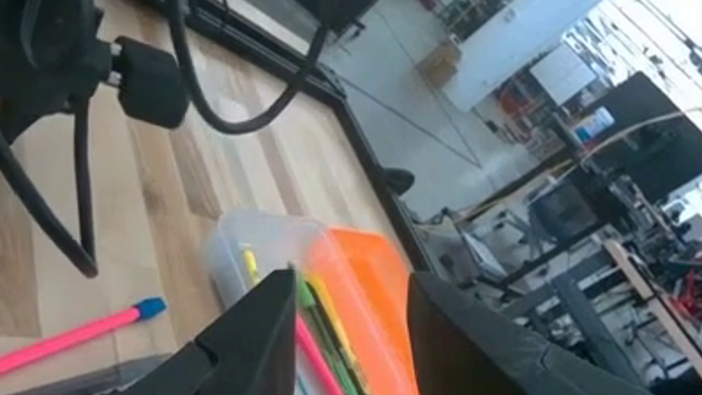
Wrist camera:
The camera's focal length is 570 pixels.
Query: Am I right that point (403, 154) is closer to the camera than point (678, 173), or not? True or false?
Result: False
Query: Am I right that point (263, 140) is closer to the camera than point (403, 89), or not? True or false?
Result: True
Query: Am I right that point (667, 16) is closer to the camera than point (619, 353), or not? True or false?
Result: False
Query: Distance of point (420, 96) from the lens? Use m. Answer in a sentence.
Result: The camera is separated from point (420, 96) by 4.99 metres.
